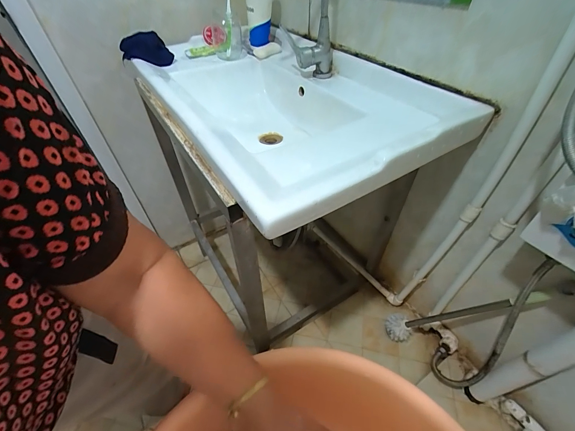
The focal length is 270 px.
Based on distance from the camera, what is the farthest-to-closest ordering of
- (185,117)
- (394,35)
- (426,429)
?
(394,35) → (185,117) → (426,429)

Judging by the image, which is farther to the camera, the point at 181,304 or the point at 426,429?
the point at 426,429

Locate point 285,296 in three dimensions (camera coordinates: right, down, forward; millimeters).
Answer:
(-10, 352, 1177)

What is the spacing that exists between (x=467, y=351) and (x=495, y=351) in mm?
190

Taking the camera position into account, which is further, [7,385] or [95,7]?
[95,7]

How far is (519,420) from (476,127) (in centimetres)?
72.3

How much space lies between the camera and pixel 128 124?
901 millimetres

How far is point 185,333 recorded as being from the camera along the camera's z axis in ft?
0.83

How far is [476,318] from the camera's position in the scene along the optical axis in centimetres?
70.2

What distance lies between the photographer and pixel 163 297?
0.25m

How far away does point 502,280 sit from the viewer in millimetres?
590

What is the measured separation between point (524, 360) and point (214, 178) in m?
0.72

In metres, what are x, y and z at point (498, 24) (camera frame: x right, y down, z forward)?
(0.340, -0.308, 0.436)

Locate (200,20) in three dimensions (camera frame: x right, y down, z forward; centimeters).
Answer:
(-24.9, -55.6, 77.1)

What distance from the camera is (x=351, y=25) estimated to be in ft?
2.23

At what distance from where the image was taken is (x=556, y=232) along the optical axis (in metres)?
0.39

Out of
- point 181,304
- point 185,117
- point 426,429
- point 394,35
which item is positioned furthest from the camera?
point 394,35

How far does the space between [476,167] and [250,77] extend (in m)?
0.61

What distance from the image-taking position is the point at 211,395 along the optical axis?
263 millimetres

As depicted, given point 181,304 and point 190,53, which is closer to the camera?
point 181,304

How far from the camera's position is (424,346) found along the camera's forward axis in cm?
81.3

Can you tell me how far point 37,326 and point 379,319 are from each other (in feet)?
2.85

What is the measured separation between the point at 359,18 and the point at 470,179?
451 millimetres
